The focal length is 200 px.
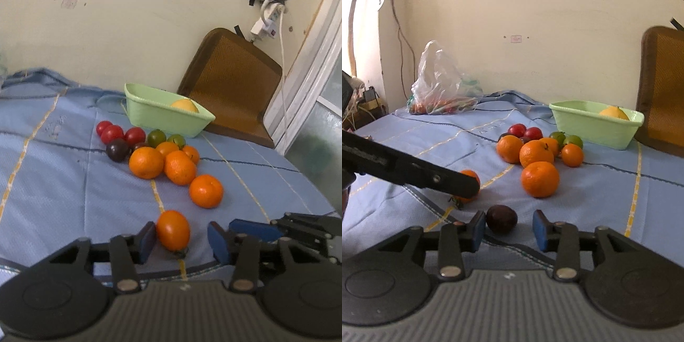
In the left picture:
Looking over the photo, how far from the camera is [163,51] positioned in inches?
16.60

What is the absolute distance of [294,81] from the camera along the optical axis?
1.875 feet

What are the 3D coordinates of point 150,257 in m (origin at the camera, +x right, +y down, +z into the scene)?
(-0.017, 0.067, 0.143)

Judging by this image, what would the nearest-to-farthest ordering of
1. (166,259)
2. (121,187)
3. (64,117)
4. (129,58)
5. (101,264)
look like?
(101,264) < (166,259) < (121,187) < (64,117) < (129,58)

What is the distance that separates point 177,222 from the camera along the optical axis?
0.146 meters

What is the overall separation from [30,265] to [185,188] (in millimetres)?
180

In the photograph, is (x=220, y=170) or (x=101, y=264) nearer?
(x=101, y=264)

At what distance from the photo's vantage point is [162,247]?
15.3 cm

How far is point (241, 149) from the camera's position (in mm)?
426

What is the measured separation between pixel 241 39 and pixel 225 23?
66 mm

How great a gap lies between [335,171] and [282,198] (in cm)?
38.1

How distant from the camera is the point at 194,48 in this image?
1.434ft

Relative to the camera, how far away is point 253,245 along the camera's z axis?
8.4cm

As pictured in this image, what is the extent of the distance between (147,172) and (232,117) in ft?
1.510

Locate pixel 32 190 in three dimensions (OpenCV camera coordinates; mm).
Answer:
(-127, 16, 147)

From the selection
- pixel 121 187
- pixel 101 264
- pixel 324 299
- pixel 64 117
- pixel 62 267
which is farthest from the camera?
pixel 64 117

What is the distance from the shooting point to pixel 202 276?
0.142 metres

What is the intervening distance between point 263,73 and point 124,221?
61.5cm

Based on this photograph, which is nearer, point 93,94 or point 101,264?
point 101,264

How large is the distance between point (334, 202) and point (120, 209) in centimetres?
65.1

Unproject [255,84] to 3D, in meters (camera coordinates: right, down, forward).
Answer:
(0.267, -0.285, 0.552)

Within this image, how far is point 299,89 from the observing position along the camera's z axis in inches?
22.89

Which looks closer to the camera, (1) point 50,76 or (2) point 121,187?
(2) point 121,187
